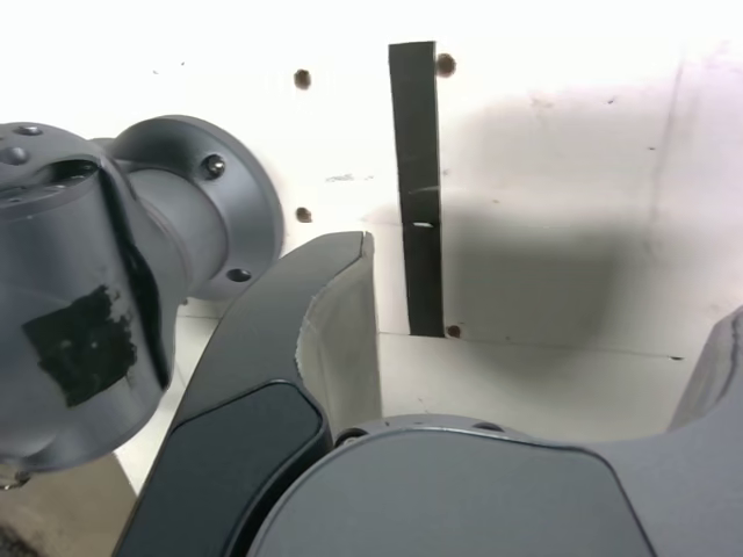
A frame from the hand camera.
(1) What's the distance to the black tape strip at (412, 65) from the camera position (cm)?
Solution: The camera's distance to the black tape strip at (412, 65) comes out to 19.1 cm.
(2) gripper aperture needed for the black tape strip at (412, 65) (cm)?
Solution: The width of the black tape strip at (412, 65) is 1.9 cm.
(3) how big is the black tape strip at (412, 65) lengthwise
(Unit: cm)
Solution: Judging from the image, the black tape strip at (412, 65) is about 14.8 cm long.
